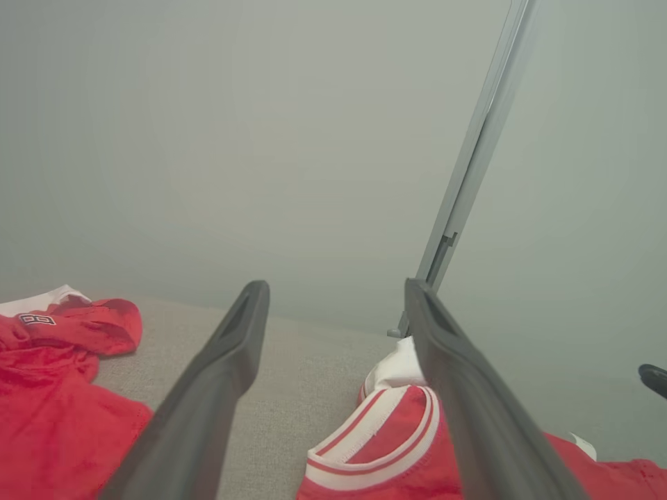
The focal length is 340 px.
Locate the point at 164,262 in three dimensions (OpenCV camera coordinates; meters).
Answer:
(-0.341, 0.025, 0.694)

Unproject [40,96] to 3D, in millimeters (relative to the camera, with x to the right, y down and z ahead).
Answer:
(-499, -262, 580)

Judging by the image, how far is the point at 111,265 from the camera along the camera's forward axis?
682mm

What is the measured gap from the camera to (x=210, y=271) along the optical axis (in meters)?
0.713

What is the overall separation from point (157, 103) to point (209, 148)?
0.365ft

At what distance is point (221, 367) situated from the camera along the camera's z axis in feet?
0.243

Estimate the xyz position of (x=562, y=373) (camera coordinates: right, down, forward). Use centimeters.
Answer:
(38.5, 20.8, 54.4)

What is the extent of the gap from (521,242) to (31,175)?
1.011 metres

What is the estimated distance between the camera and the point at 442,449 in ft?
0.833

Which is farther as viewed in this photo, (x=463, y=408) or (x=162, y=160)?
(x=162, y=160)

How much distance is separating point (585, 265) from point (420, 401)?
785 mm

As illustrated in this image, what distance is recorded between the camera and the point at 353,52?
2.063ft

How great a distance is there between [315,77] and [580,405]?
683mm

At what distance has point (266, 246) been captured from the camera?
2.337 ft

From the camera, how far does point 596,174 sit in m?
0.748

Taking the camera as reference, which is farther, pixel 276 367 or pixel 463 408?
pixel 276 367

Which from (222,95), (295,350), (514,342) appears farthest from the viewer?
(514,342)

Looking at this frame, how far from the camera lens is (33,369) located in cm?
26.5

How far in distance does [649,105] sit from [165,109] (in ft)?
3.268

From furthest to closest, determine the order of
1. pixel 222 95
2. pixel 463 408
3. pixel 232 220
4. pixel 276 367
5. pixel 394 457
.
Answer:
pixel 232 220 > pixel 222 95 > pixel 276 367 > pixel 394 457 > pixel 463 408

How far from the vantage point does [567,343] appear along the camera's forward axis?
2.882ft

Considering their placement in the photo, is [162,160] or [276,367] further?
[162,160]

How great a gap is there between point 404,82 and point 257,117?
285mm
